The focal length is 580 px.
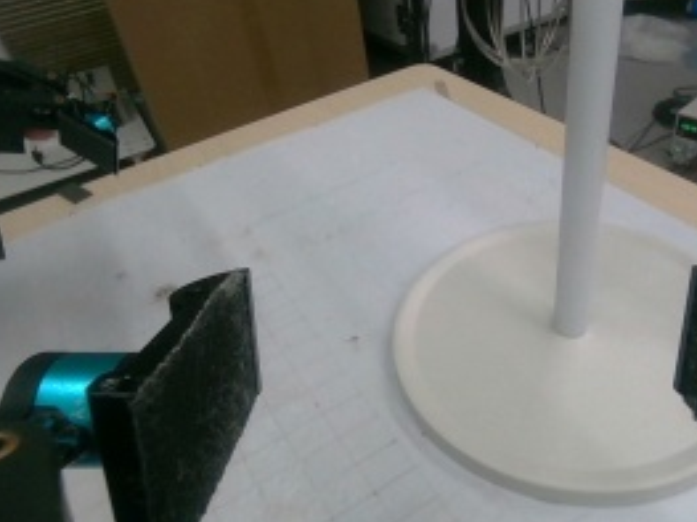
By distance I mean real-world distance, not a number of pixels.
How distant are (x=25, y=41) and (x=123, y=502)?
257.5 cm

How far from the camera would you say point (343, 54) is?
6.657 ft

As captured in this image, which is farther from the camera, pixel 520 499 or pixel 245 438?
pixel 245 438

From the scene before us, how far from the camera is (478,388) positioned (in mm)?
298

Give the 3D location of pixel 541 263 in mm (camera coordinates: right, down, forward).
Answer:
(127, 2, 366)

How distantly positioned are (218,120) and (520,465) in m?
1.849

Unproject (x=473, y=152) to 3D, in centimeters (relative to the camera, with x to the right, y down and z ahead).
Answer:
(11.4, -9.8, 51.5)

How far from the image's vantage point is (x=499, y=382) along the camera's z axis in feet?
0.978

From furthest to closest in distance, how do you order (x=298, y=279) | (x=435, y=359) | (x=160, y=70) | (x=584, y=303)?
1. (x=160, y=70)
2. (x=298, y=279)
3. (x=435, y=359)
4. (x=584, y=303)

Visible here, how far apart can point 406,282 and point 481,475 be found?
15.5 cm

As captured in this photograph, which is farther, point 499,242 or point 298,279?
point 298,279

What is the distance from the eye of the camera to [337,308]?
386 millimetres

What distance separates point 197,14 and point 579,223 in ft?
5.748

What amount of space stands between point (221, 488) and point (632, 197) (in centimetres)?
35.0

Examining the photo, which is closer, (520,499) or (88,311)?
(520,499)

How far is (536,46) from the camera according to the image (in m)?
2.375

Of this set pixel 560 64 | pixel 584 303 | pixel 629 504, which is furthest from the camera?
pixel 560 64

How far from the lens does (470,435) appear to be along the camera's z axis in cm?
27.7

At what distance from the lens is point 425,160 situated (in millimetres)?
519

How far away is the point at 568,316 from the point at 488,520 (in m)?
0.117

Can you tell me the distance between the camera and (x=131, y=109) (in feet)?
7.243

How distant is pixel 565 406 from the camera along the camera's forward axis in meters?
0.278

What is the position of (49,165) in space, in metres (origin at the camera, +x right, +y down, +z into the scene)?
(-0.978, -0.312, 2.009)
